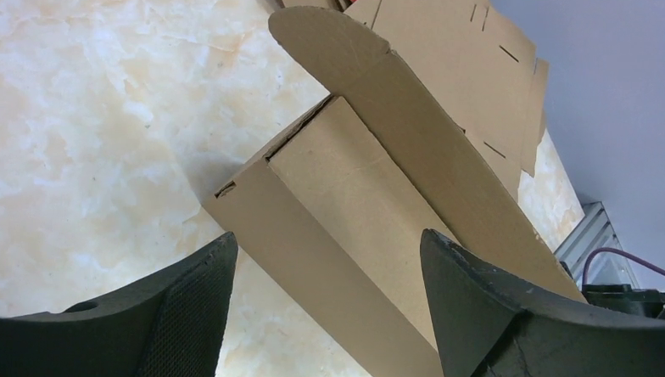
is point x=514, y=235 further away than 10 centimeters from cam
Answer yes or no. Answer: Yes
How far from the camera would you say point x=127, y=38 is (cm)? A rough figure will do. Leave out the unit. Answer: 34
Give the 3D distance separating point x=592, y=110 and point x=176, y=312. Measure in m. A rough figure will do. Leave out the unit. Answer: 0.81
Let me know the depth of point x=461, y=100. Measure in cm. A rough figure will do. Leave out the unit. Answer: 54
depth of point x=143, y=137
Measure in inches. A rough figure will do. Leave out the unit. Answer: 13
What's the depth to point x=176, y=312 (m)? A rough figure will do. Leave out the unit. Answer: 0.09
